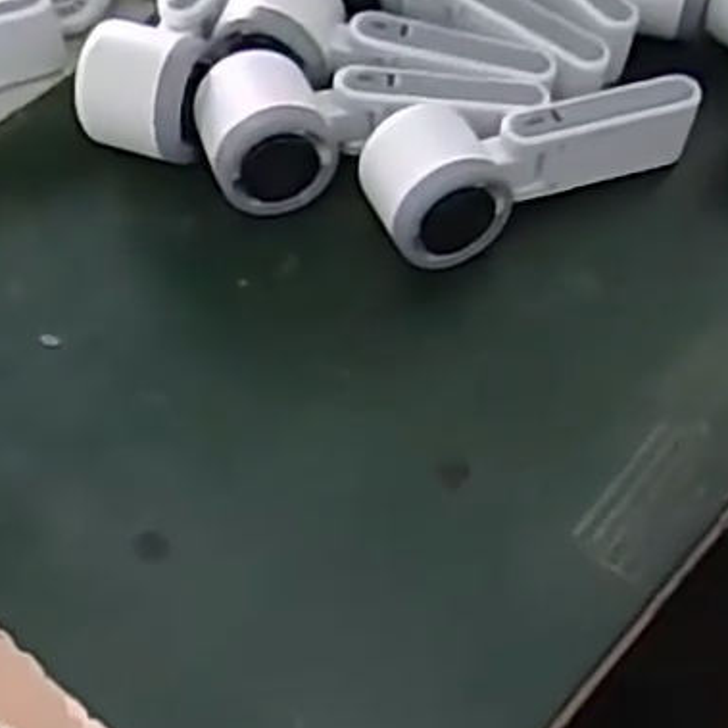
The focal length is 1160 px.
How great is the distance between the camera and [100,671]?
0.451 metres

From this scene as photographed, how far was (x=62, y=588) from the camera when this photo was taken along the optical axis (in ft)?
1.546

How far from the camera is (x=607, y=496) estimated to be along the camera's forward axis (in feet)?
1.614

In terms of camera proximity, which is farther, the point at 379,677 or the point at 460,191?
the point at 460,191

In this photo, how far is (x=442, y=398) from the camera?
0.510 metres

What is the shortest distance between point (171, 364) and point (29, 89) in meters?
0.187

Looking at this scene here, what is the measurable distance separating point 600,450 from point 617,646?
0.091 m

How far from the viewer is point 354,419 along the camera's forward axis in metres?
0.512

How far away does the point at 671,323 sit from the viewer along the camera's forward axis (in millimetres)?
527

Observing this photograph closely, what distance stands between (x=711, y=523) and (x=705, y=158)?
0.219 metres

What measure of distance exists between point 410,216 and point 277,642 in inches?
7.93

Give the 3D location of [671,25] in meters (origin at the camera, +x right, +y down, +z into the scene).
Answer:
(0.161, -0.174, 0.624)

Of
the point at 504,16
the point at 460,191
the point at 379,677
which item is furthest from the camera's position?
the point at 504,16

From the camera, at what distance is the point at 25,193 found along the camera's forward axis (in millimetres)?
592

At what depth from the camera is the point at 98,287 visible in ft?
1.835

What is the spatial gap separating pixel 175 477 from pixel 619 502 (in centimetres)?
19.1

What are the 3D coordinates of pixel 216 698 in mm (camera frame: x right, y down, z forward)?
(-58, 131, 443)

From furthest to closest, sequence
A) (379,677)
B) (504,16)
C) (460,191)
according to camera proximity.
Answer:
(504,16)
(460,191)
(379,677)

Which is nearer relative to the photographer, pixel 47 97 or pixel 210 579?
pixel 210 579

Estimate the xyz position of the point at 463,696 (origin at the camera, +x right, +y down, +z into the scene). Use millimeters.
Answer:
(40, 132, 446)

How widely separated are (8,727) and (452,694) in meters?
0.172

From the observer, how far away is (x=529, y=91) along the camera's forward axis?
1.899ft
